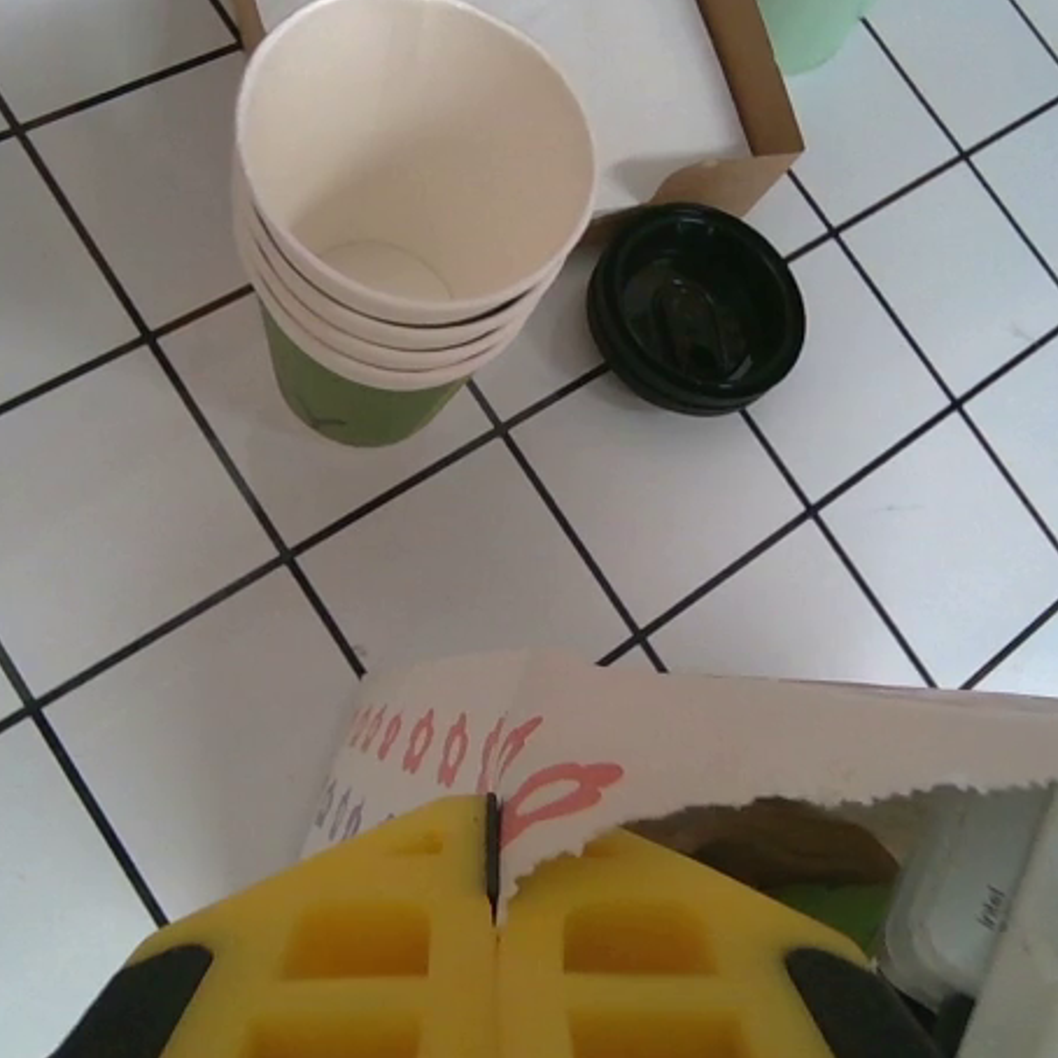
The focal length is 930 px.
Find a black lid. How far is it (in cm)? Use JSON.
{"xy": [693, 299], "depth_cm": 39.1}
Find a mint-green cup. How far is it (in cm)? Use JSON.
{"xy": [353, 411], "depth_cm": 30.1}
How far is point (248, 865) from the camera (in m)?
0.315
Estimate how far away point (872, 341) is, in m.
0.430
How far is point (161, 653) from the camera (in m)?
0.325
